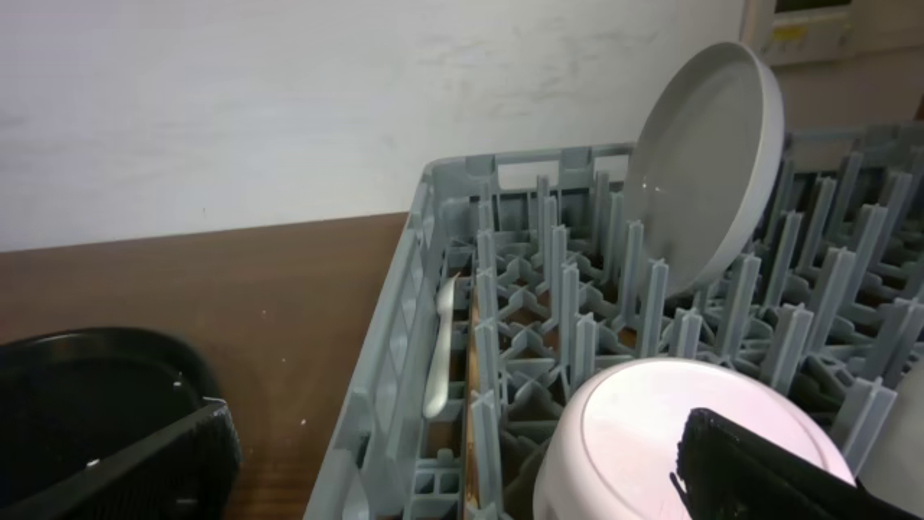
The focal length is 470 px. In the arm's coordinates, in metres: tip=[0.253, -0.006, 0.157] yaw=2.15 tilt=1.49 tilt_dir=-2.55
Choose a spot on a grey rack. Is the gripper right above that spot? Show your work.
Grey rack: pixel (806, 319)
Spot straight below the gripper: below the image
Error right in the image: about 0.166 m
Error up in the image: about 0.124 m
Image right, in the arm's axes = (cos(yaw), sin(yaw)) = (cos(2.15), sin(2.15)) = (-0.547, 0.837)
Image up, in the arm's axes = (-sin(yaw), cos(yaw)) = (-0.837, -0.547)
Move = error right * image right + error up * image up = 0.166 * (-0.547, 0.837) + 0.124 * (-0.837, -0.547) = (-0.195, 0.071) m
New position = tip + move = (0.253, -0.006) + (-0.195, 0.071) = (0.058, 0.065) m
Length of the move = sqrt((-0.195)^2 + 0.071^2) = 0.208 m
Lined up (within 0.02 m)? 0.208 >= 0.02, so no
